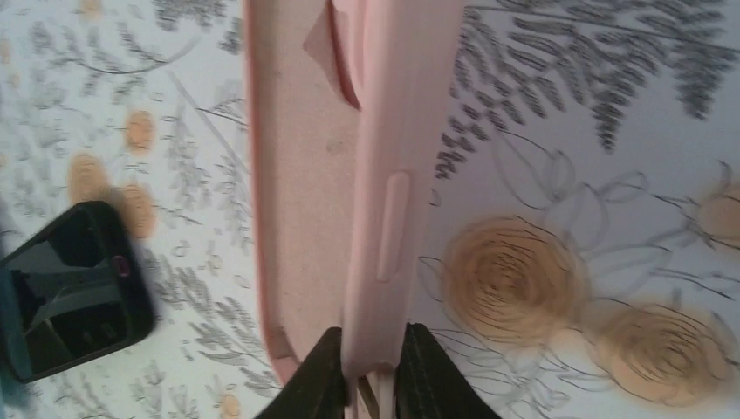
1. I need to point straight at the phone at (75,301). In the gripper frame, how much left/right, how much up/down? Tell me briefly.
Shift 16.1 centimetres to the left and 5.5 centimetres down.
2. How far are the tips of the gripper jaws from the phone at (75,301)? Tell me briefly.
Distance is 18.8 centimetres.
